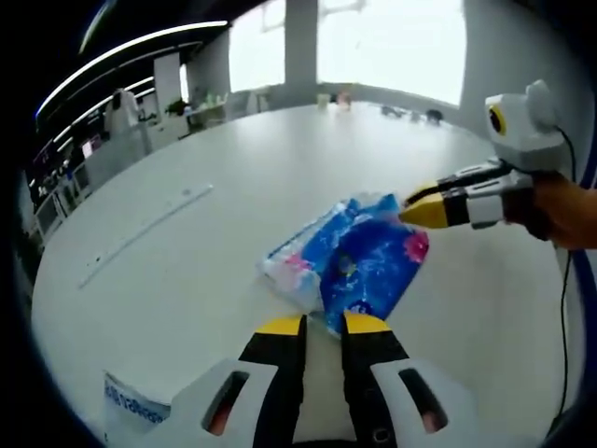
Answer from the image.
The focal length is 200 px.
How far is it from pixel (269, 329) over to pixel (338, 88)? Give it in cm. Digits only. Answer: 258.6
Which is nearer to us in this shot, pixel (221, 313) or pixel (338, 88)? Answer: pixel (221, 313)
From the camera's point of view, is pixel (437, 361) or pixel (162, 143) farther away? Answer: pixel (162, 143)
